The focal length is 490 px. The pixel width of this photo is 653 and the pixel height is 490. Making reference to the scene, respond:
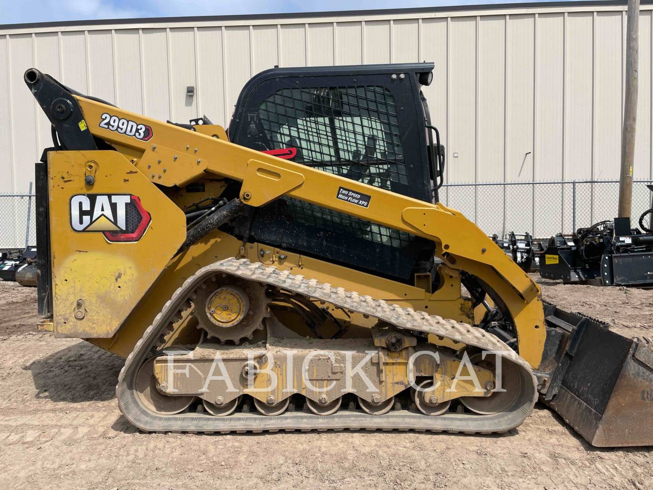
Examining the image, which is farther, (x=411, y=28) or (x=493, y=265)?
(x=411, y=28)

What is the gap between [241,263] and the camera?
10.7ft

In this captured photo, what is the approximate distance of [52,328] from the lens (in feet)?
11.4

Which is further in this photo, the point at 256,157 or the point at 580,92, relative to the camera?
the point at 580,92

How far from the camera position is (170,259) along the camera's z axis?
3.40 meters

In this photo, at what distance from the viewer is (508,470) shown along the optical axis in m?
2.78

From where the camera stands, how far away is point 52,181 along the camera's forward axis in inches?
133

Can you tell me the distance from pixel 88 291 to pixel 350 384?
1896mm

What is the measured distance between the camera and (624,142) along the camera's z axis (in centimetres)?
1042

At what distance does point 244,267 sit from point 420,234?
1223 mm

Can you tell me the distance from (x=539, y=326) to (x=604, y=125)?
37.8 ft

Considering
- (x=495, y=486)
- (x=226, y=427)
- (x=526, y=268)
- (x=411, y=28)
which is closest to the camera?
(x=495, y=486)

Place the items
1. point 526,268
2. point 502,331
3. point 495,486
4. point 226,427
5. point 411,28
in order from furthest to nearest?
point 411,28 → point 526,268 → point 502,331 → point 226,427 → point 495,486

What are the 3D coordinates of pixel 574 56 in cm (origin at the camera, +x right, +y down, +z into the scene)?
(642, -488, 1268)

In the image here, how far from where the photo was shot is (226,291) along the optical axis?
321cm

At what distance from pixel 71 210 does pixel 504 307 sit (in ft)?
10.3

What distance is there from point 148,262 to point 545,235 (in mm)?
11780

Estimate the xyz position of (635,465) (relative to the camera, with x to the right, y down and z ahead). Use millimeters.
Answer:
(1777, 1264, 2816)

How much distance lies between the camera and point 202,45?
1295 centimetres

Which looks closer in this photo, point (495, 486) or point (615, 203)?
point (495, 486)

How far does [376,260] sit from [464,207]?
385 inches

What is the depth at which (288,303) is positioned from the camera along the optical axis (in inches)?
143

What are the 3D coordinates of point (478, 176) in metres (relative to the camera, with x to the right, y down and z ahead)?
(3.99, -1.80, 12.91)
